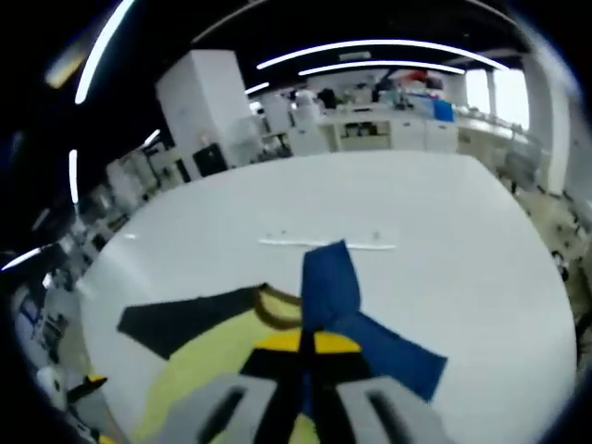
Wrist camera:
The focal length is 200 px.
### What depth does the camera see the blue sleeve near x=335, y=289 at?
About 13 cm.

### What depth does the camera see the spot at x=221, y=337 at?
About 27 cm.

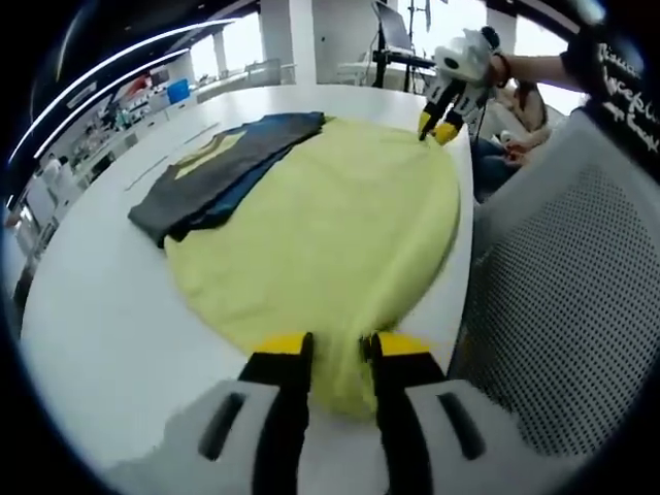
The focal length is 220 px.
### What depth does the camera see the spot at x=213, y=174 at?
About 25 cm.

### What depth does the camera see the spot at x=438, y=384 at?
About 6 cm.

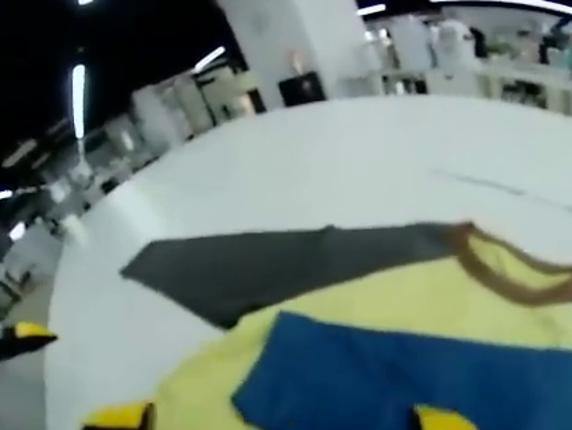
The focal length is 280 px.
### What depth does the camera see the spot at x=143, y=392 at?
About 19 cm.

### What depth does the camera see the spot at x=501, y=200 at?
About 26 cm.

